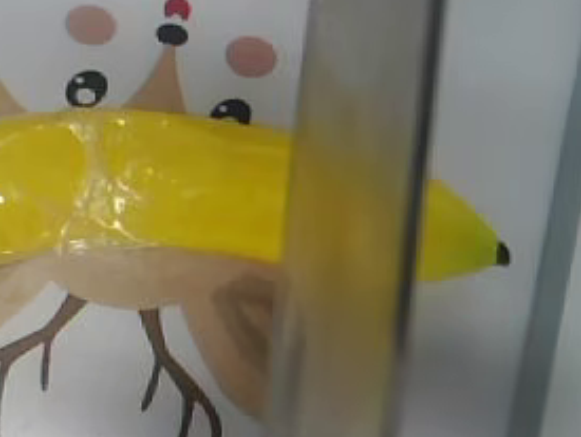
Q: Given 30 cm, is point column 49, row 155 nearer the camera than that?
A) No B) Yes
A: B) Yes
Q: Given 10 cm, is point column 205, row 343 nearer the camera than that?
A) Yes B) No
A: B) No
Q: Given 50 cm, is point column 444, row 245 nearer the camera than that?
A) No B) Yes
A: B) Yes
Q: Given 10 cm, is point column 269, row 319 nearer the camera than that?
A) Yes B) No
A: B) No
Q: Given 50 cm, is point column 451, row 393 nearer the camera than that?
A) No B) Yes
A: B) Yes
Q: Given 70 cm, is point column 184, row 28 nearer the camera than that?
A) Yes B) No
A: A) Yes
